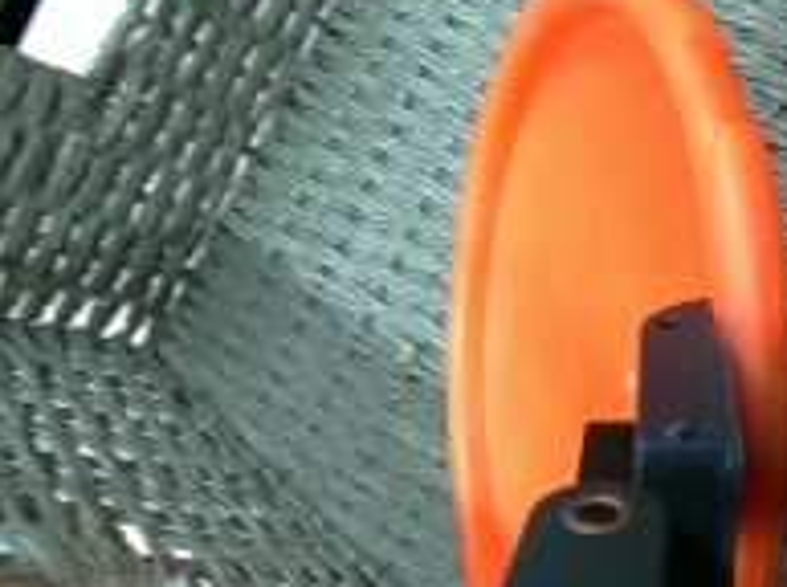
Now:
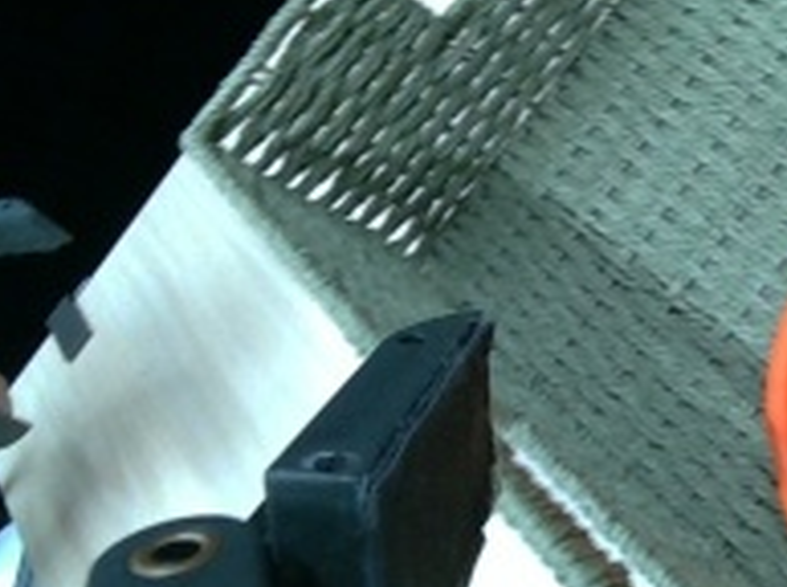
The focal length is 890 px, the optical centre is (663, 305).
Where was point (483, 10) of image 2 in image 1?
[139, 56]
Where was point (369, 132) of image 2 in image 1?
[28, 222]
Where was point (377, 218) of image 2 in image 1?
[77, 314]
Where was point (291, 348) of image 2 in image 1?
hidden
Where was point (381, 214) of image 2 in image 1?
[82, 309]
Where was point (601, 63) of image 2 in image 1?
[318, 89]
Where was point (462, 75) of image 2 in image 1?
[139, 134]
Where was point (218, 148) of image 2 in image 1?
out of view
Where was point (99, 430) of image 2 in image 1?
out of view
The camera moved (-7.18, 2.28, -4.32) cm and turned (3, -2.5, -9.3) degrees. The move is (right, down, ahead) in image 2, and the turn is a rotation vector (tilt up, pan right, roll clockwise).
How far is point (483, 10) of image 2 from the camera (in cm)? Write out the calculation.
In image 1: (139, 56)
Lens distortion: small
Without the rotation = (139, 56) rotated by (-3, 2.5, 9.3) degrees = (238, 36)
Shift in x = 238 − 483 = -245 px
Pixels from centre = 238 − 663 = -425 px
Depth = (focal length × move right − pixels from centre × move ahead) ÷ shift = (890 × (-7.18) − (-425) × (-4.32)) ÷ (-245) = (-6390.2 − 1836) ÷ (-245) = -8226.2 ÷ (-245) = 33.6 cm
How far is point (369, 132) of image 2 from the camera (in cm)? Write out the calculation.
In image 1: (28, 222)
Lens distortion: small
Without the rotation = (28, 222) rotated by (-3, 2.5, 9.3) degrees = (105, 176)
Shift in x = 105 − 369 = -264 px
Pixels from centre = 105 − 663 = -558 px
Depth = (focal length × move right − pixels from centre × move ahead) ÷ shift = (890 × (-7.18) − (-558) × (-4.32)) ÷ (-264) = (-6390.2 − 2410.56) ÷ (-264) = -8800.76 ÷ (-264) = 33.3 cm
